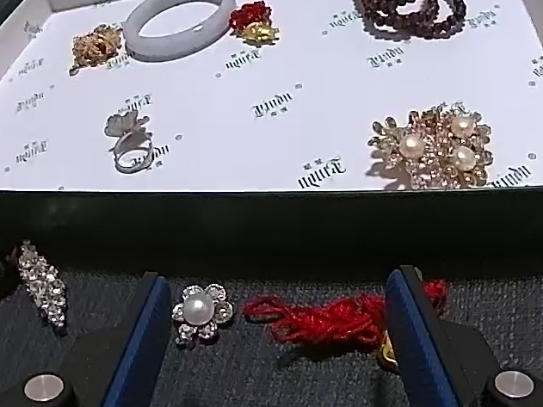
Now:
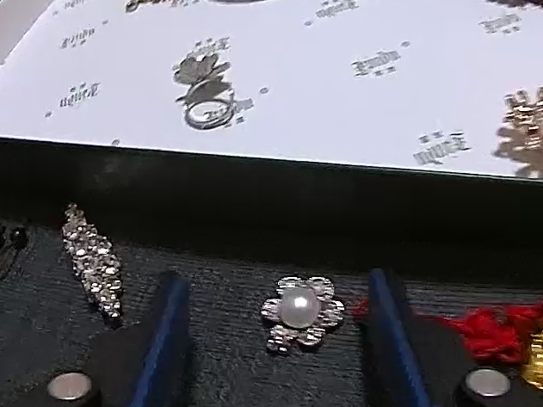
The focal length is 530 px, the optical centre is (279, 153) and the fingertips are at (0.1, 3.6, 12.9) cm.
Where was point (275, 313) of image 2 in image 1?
[180, 314]
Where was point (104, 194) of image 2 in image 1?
[49, 232]
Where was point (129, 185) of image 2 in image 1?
[67, 223]
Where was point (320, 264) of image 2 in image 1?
[228, 276]
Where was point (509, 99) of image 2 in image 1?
[376, 125]
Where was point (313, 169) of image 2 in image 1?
[213, 198]
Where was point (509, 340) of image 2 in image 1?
[364, 324]
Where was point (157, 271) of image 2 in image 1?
[94, 291]
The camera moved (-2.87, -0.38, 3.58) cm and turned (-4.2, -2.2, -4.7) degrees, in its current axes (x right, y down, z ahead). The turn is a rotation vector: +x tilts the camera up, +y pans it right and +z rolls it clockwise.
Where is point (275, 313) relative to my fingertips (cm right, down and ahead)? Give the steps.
Match in image 1: (180, 314)
Lens distortion: too large to triangulate
Estimated depth ≈ 13.6 cm
Right of the camera = (x - centre x) * depth / focal length = (275 - 279) * 13.6 / 530 = -0.1 cm
Down from the camera = (y - centre y) * depth / focal length = (313 - 153) * 13.6 / 530 = 4.1 cm
From the fingertips = (right, down, depth) - fingertips = (-0.1, 4.1, 13.6) - (0.1, 3.6, 12.9) = (-0.2, 0.5, 0.7) cm
Between the fingers? maybe
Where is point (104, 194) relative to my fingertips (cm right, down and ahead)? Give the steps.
Match in image 1: (49, 232)
Lens distortion: too large to triangulate
Estimated depth ≈ 16.1 cm
Right of the camera ≈ -5.5 cm
Down from the camera ≈ 1.3 cm
From the fingertips = (right, down, depth) - fingertips = (-5.5, 1.3, 16.1) - (0.1, 3.6, 12.9) = (-5.6, -2.3, 3.2) cm
Between the fingers? no
